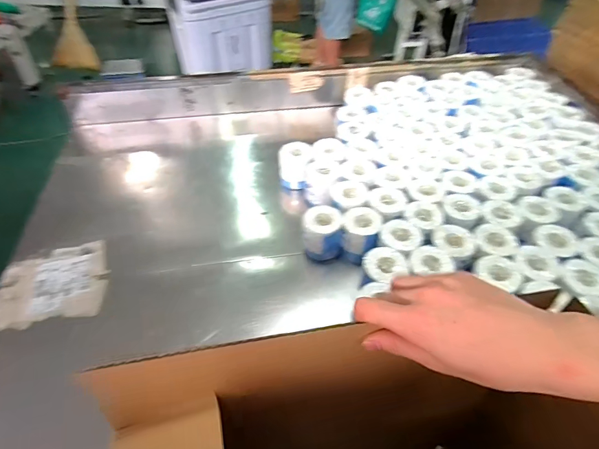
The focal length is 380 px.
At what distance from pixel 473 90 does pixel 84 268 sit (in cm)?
136.7

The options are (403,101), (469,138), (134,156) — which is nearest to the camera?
(469,138)

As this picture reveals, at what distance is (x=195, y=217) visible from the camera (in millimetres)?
1567

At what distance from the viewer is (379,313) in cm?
27.8

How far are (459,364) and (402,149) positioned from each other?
37.60 inches

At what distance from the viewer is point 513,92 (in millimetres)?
1324

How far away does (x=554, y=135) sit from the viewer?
3.791ft

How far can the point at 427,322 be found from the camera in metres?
0.263

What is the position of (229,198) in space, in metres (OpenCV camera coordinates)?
(-0.300, -0.112, 1.606)

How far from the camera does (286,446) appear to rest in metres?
1.004

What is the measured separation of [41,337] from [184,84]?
930 millimetres

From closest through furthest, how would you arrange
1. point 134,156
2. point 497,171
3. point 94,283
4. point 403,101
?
point 94,283 → point 497,171 → point 403,101 → point 134,156

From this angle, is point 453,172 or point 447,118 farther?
point 447,118

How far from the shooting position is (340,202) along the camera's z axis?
0.980 meters

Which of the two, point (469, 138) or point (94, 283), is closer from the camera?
point (94, 283)

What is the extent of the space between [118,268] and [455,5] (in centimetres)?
217.6

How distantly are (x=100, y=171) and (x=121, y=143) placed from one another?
15.7 centimetres

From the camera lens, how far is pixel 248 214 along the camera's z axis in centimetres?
162.3

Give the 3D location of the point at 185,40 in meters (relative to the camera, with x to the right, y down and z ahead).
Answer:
(-0.775, -1.257, 2.567)

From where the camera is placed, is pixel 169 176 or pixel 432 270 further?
pixel 169 176

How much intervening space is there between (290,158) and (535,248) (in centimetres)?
67.1

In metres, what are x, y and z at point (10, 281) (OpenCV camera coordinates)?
(-0.721, 0.143, 0.938)

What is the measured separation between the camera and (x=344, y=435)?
1.015 metres
